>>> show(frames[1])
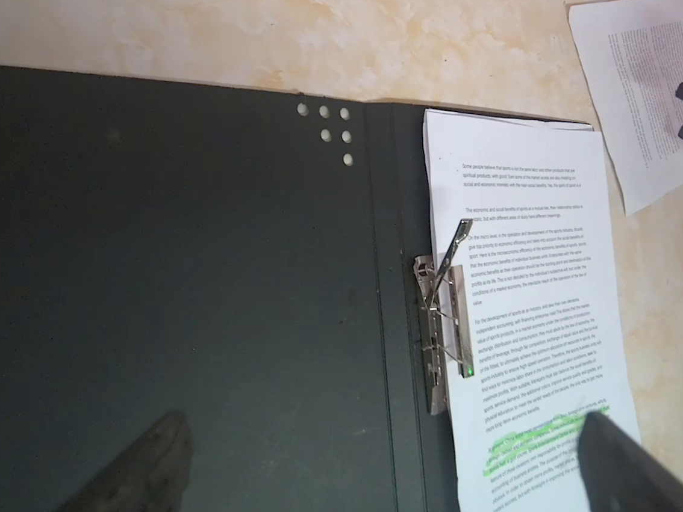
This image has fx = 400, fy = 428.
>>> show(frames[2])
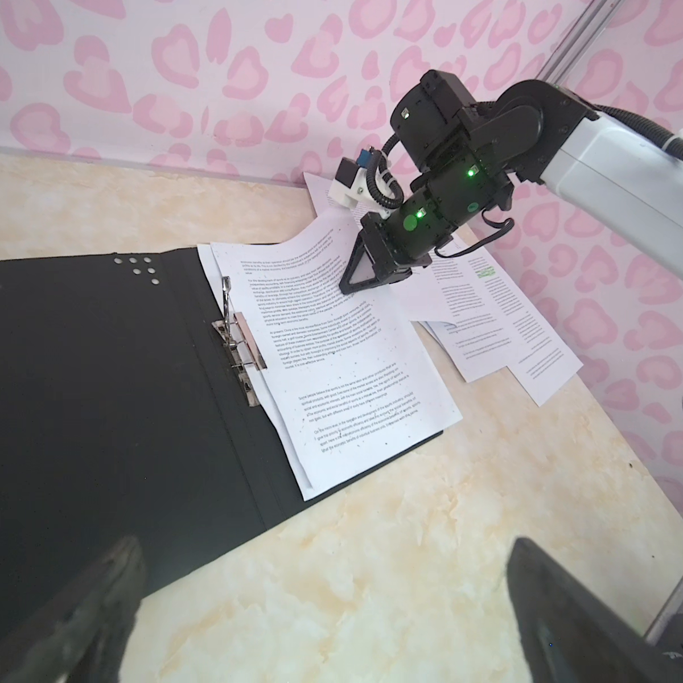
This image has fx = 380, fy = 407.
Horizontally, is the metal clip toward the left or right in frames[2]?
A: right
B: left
B: left
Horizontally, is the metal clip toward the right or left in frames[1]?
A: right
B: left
A: right
